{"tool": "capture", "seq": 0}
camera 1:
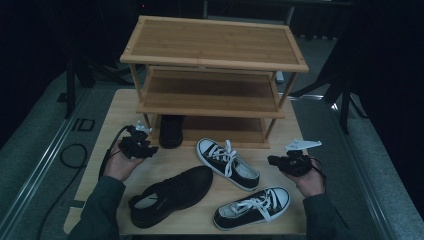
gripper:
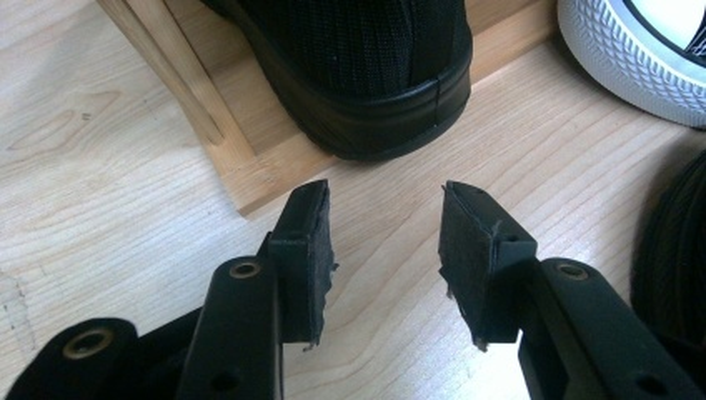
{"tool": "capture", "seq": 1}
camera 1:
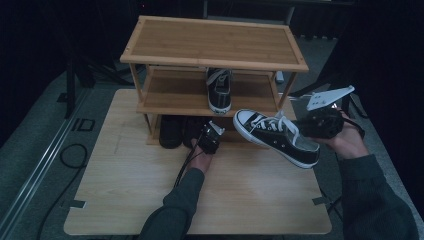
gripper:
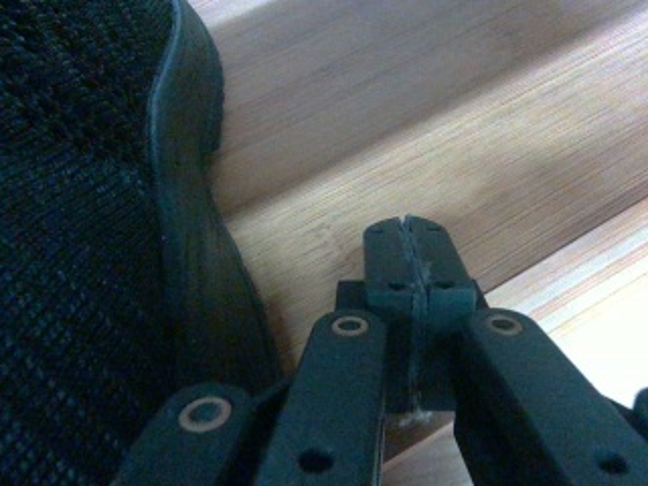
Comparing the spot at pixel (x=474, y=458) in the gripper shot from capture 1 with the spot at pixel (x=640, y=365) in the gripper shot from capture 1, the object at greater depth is the spot at pixel (x=640, y=365) in the gripper shot from capture 1.
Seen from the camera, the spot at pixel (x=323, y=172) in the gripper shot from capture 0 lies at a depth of 18 cm.
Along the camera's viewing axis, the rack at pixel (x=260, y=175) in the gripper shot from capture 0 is 17 cm out.
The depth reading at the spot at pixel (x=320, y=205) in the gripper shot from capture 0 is 9 cm.
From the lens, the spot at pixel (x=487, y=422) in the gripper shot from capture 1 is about 6 cm away.
